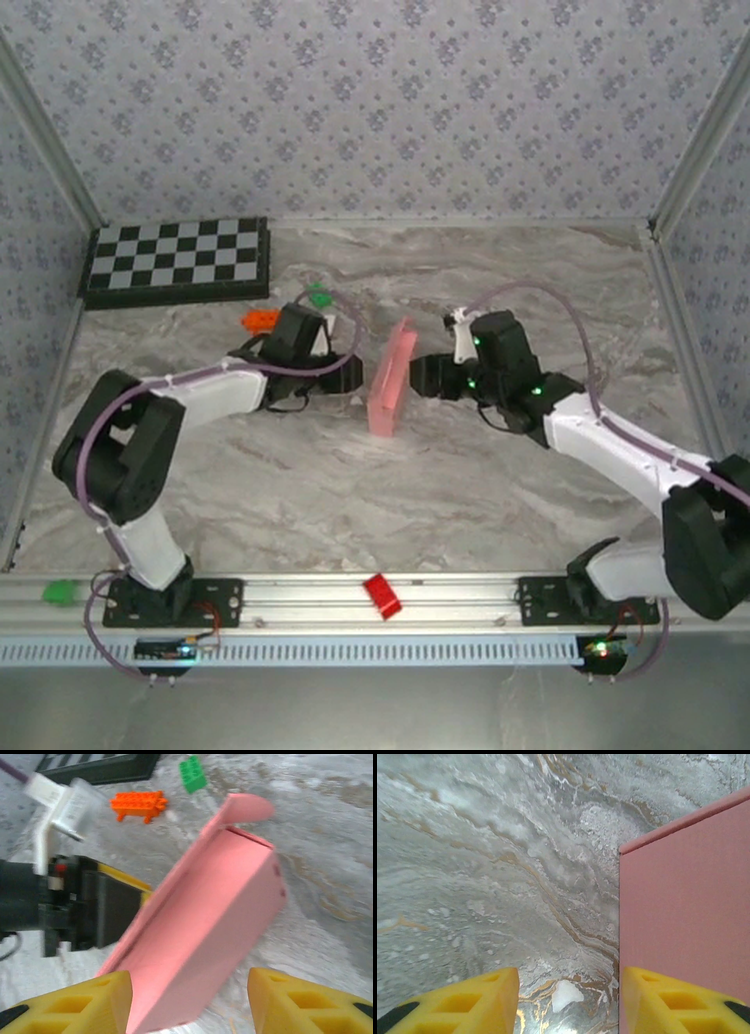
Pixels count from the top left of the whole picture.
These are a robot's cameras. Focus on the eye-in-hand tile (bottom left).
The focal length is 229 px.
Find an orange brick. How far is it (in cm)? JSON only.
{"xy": [138, 806], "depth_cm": 35.2}
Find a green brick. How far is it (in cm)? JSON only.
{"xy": [192, 774], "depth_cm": 32.4}
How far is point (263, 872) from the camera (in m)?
0.149
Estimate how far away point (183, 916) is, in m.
0.147
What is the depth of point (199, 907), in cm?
14.5
